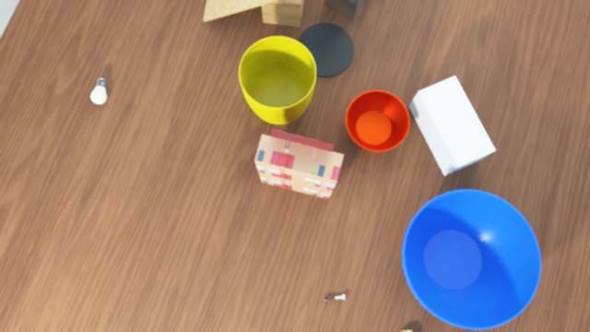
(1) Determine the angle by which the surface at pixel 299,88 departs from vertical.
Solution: 90°
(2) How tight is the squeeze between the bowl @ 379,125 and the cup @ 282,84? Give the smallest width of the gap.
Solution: 5.2 centimeters
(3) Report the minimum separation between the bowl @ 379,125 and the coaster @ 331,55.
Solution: 5.7 centimeters
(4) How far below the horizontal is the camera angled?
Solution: 78°
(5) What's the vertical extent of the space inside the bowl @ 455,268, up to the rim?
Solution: 7.4 centimeters
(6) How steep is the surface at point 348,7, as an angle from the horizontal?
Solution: 90°
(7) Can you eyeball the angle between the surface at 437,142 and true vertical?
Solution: 0°
